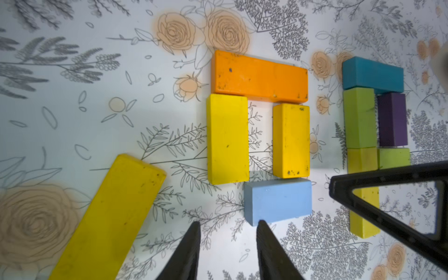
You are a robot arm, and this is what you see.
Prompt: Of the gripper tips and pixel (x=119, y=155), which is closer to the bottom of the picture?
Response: the gripper tips

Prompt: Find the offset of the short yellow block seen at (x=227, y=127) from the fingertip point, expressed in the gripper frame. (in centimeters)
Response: 0.1 cm to the right / 4.3 cm up / 4.4 cm forward

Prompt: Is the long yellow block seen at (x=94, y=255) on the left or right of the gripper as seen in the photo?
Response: left

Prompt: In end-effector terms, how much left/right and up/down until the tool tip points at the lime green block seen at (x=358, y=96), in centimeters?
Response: 13.8 cm to the right / 5.1 cm up

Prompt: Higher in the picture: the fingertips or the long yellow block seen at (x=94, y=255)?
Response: the fingertips

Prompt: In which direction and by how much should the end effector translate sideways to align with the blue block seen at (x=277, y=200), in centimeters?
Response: 4.2 cm to the right

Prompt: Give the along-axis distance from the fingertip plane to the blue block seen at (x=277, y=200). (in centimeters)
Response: 3.2 cm

